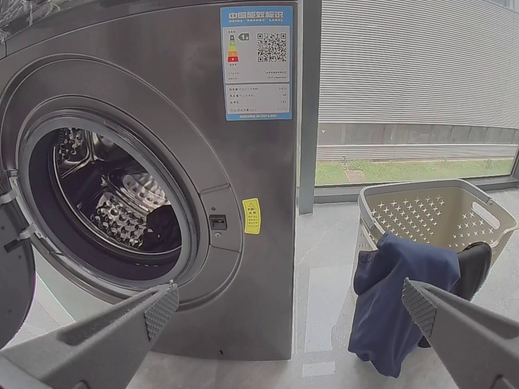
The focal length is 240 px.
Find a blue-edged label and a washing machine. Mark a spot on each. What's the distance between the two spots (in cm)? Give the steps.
Blue-edged label: at (256, 61), depth ≈ 21.3 cm
Washing machine: at (145, 50), depth ≈ 20.2 cm
Gap across the image ≈ 11.1 cm
Depth gap = 21.3 - 20.2 = 1.1 cm
Total distance = √(gap across the image² + depth gap²) = √(11.1² + 1.1²) = 11.2 cm
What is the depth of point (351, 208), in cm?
111.2
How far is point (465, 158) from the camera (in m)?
1.21
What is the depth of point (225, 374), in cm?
46.1
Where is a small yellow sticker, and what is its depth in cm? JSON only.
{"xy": [250, 217], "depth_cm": 28.8}
